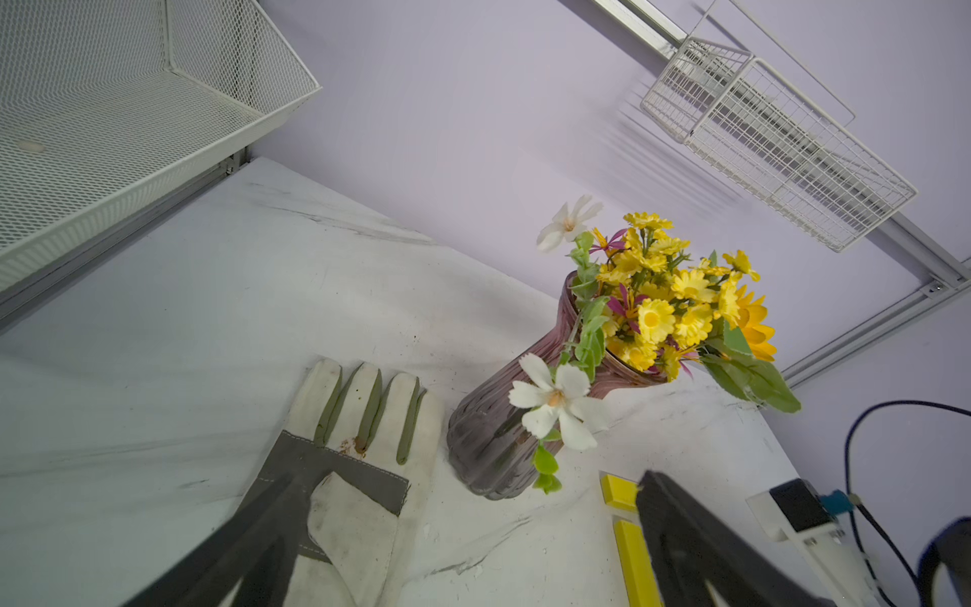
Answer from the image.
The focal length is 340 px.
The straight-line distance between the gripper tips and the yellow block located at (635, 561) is 38.1 centimeters.
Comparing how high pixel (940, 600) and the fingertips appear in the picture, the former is lower.
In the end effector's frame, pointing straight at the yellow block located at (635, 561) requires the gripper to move down.
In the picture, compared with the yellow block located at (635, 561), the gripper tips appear higher.
